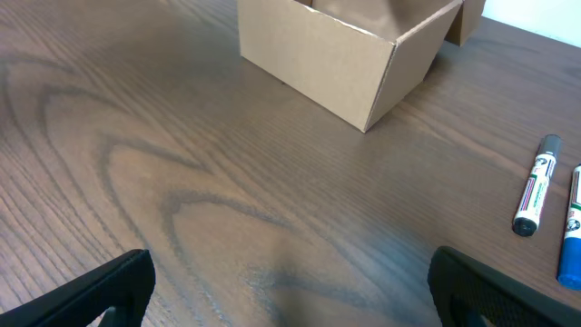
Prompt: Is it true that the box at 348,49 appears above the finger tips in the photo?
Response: yes

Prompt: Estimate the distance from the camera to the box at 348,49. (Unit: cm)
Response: 26.0

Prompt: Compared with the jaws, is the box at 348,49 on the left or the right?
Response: right

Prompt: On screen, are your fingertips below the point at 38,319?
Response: no

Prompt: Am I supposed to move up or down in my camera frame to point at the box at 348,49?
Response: up

